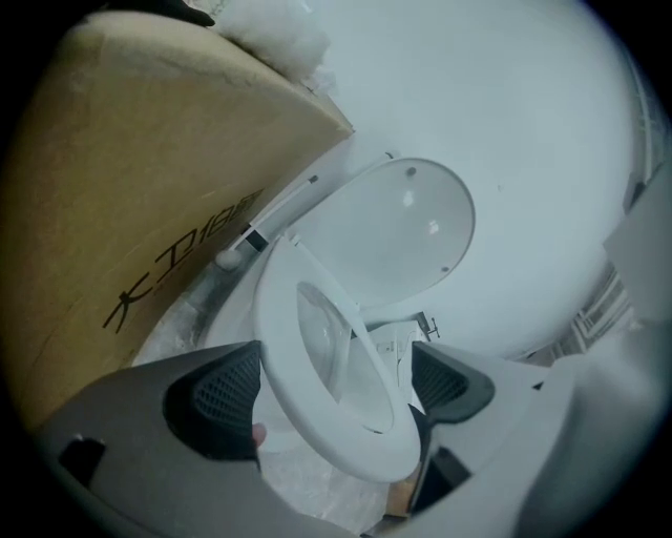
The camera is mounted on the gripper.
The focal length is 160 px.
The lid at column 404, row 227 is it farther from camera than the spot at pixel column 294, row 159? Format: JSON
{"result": true}

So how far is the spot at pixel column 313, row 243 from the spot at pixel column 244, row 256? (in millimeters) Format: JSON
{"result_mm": 493}

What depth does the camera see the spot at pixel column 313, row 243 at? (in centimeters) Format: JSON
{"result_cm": 37}

